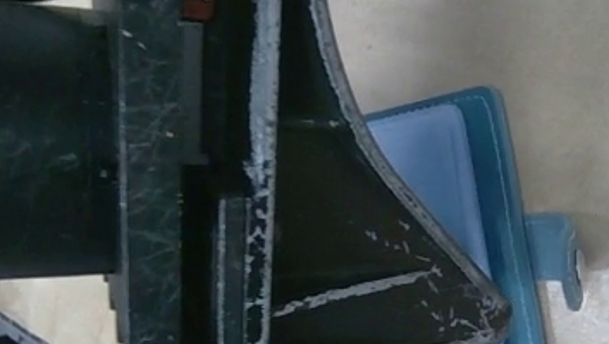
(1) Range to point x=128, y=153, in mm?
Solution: Approx. 144 millimetres.
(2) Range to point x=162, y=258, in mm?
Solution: Approx. 150 millimetres.
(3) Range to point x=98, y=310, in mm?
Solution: Approx. 384 millimetres.
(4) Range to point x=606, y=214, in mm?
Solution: Approx. 210 millimetres.
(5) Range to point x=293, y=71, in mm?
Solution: Approx. 158 millimetres.
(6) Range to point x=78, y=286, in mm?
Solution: Approx. 392 millimetres.
